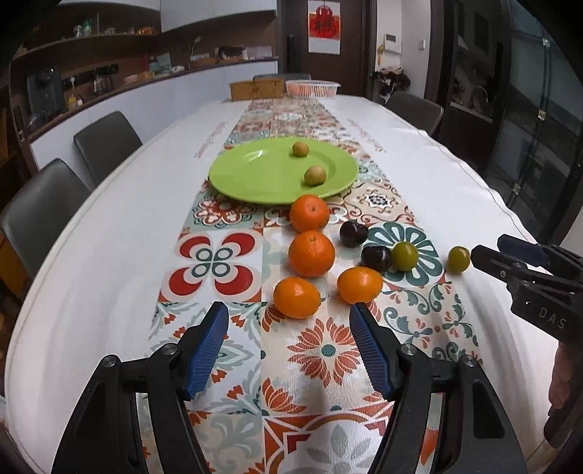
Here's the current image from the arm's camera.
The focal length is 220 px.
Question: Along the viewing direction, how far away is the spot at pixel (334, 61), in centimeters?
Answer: 169.3

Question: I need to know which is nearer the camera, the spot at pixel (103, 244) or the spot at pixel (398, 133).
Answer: spot at pixel (103, 244)

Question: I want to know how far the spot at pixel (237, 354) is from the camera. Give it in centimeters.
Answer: 14.8

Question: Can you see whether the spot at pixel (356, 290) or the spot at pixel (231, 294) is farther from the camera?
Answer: spot at pixel (231, 294)

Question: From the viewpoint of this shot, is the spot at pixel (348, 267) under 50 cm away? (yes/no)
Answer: yes

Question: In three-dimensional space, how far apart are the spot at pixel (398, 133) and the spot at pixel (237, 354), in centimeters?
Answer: 64.5

